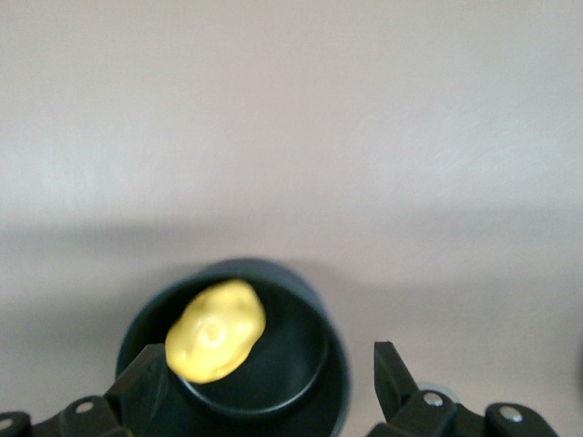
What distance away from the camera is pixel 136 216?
336 mm

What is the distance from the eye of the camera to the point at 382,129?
32.7 centimetres

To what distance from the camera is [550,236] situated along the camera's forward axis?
1.082 feet

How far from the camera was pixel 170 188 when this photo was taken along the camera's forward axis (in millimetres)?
334

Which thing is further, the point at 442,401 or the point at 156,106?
the point at 156,106

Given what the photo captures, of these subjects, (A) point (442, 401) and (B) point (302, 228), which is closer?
(A) point (442, 401)

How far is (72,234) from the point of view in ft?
1.110

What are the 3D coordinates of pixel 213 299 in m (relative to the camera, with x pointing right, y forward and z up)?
(-0.063, 0.279, -0.063)

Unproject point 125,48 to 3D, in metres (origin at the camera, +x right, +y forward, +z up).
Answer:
(-0.157, 0.327, 0.160)

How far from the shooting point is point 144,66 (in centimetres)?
32.7

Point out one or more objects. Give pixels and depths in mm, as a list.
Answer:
- potato [215,330]: 268 mm

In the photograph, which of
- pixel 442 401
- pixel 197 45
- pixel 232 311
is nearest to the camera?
pixel 442 401

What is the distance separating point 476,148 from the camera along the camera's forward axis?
326 mm

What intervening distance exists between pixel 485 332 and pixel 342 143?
0.228 meters

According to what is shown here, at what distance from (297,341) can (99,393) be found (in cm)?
20.5

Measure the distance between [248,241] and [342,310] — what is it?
0.111 meters

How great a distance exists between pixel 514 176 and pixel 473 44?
0.128 m

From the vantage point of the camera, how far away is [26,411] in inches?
13.73
